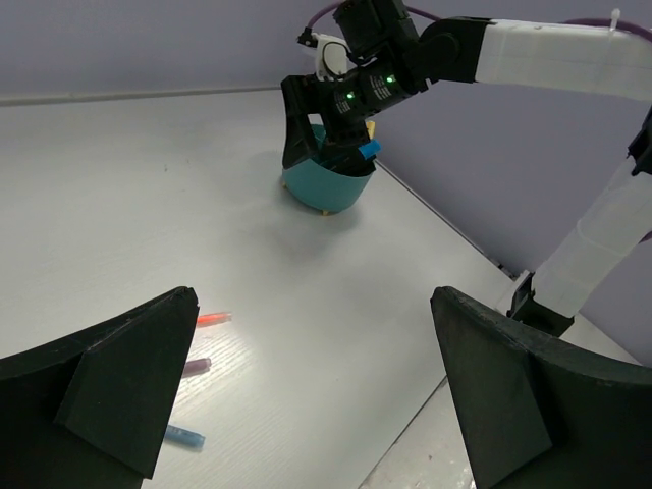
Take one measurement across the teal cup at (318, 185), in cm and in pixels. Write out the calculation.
Actual size: about 13.5 cm
Opposite edges: (282, 177), (360, 195)
Apparent size = sqrt((360 - 282)^2 + (195 - 177)^2) = 80 px
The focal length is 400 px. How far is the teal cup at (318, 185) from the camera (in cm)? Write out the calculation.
Depth = focal length * actual size / apparent size = 400 * 13.5 / 80 = 67.5 cm
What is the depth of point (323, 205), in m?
0.67
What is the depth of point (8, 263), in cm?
41.9
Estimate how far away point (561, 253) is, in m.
0.48
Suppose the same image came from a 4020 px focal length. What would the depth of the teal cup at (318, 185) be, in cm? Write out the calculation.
Depth = focal length * actual size / apparent size = 4020 * 13.5 / 80 = 678.4 cm
